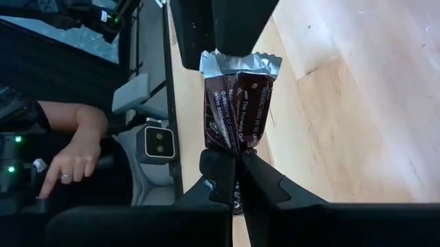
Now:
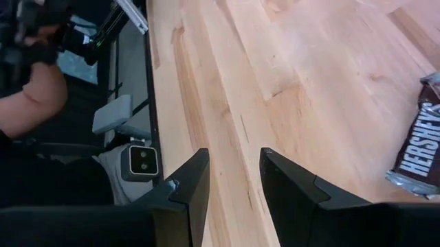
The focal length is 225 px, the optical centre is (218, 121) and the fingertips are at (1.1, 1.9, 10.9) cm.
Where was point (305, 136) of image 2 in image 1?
[345, 121]
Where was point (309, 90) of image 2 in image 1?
[353, 66]
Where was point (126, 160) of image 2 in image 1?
[141, 142]
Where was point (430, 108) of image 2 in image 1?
out of view
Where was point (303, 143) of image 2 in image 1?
[342, 128]
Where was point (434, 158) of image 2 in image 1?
out of view
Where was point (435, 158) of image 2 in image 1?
out of view
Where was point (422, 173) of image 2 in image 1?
out of view
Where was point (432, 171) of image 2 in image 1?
out of view
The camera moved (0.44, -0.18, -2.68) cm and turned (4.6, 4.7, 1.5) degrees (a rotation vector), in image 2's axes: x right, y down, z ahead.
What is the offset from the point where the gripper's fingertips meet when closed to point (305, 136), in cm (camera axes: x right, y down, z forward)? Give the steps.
In image 1: (345, 121)
Lens distortion: small
Corrected for the turn = (345, 121) rotated by (-4.6, -4.7, -1.5) degrees = (322, 136)
Disparity in x = 322 - 305 = 17 px
Pixels from centre = 322 - 218 = 104 px
Depth = (focal length * move right - pixels from centre * move ahead) / disparity = (225 * 0.44 - 104 * (-2.68)) / 17 = (99 - (-278.72)) / 17 = 377.72 / 17 = 22.2 cm
Right of the camera = (x - centre x) * depth / focal length = (305 - 218) * 22.2 / 225 = 8.6 cm
Down from the camera = (y - centre y) * depth / focal length = (136 - 121) * 22.2 / 225 = 1.5 cm
Offset = (right, down, depth) - fingertips = (8.6, 1.5, 22.2) - (1.1, 1.9, 10.9) = (7.5, -0.4, 11.3) cm
Would the fingertips close on that exact spot? no
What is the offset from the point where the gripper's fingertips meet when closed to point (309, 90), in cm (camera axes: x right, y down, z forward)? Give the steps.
In image 1: (353, 66)
Lens distortion: small
Corrected for the turn = (353, 66) rotated by (-4.6, -4.7, -1.5) degrees = (326, 84)
Disparity in x = 326 - 309 = 17 px
Pixels from centre = 326 - 218 = 108 px
Depth = (focal length * move right - pixels from centre * move ahead) / disparity = (225 * 0.44 - 108 * (-2.68)) / 17 = (99 - (-289.44)) / 17 = 388.44 / 17 = 22.8 cm
Right of the camera = (x - centre x) * depth / focal length = (309 - 218) * 22.8 / 225 = 9.2 cm
Down from the camera = (y - centre y) * depth / focal length = (90 - 121) * 22.8 / 225 = -3.1 cm
Offset = (right, down, depth) - fingertips = (9.2, -3.1, 22.8) - (1.1, 1.9, 10.9) = (8.1, -5.0, 11.9) cm
Would the fingertips close on that exact spot? no
